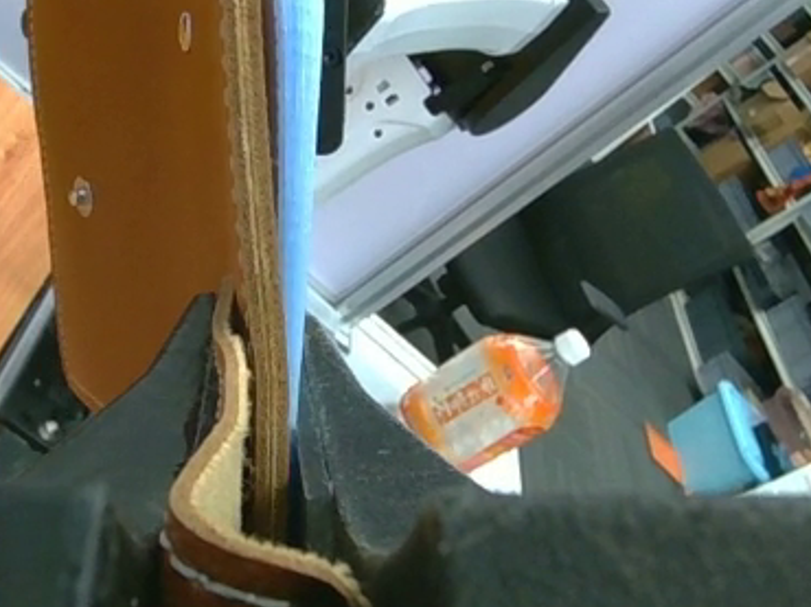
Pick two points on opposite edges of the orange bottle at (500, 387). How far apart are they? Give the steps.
Real size: about 10.2 cm
Edges: (471, 344), (532, 435)
Size in the image = sqrt((532 - 471)^2 + (435 - 344)^2) = 110 px
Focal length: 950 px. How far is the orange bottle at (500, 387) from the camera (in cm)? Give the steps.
Distance from the camera = focal length * real size / size in the image = 950 * 10.2 / 110 = 88.1 cm
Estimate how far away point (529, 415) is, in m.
0.897
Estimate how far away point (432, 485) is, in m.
0.078
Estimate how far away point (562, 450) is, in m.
3.292
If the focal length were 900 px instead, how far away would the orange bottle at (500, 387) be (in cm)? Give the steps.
Distance from the camera = focal length * real size / size in the image = 900 * 10.2 / 110 = 83.5 cm
